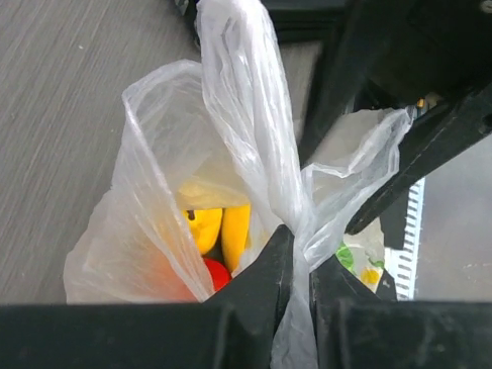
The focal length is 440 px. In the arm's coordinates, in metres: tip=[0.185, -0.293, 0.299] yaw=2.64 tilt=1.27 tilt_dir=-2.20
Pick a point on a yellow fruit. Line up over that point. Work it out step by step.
Yellow fruit: at (230, 225)
Where the gripper would land: (174, 303)
Offset right in the picture ≈ 0.037 m
Offset up in the picture ≈ 0.067 m
Picture right, in the arm's axes = (cos(yaw), sin(yaw)) = (cos(2.64), sin(2.64)) = (-0.877, 0.481)
Picture up, in the arm's axes = (-sin(yaw), cos(yaw)) = (-0.481, -0.877)
Move = offset right * picture right + offset up * picture up = 0.037 * (-0.877, 0.481) + 0.067 * (-0.481, -0.877) = (-0.065, -0.041) m
New position = tip + move = (0.185, -0.293) + (-0.065, -0.041) = (0.120, -0.334) m
Length of the move = sqrt((-0.065)^2 + (-0.041)^2) = 0.077 m
Lined up to begin with (within 0.02 m)? 0.077 >= 0.02, so no
